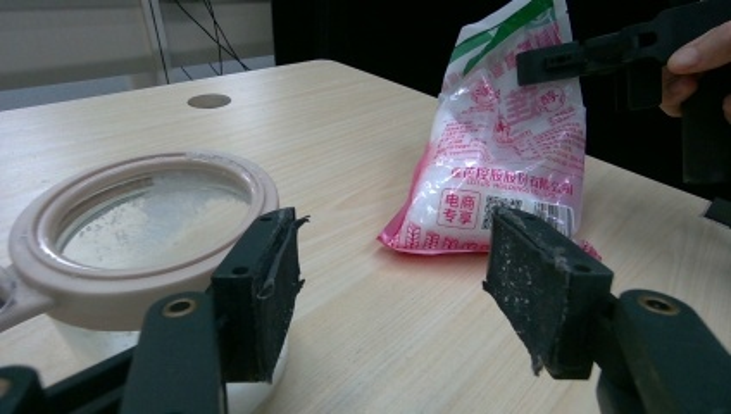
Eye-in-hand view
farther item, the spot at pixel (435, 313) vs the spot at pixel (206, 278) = spot at pixel (435, 313)
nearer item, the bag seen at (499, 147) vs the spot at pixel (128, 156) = bag seen at (499, 147)
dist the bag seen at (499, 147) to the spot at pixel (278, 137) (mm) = 219
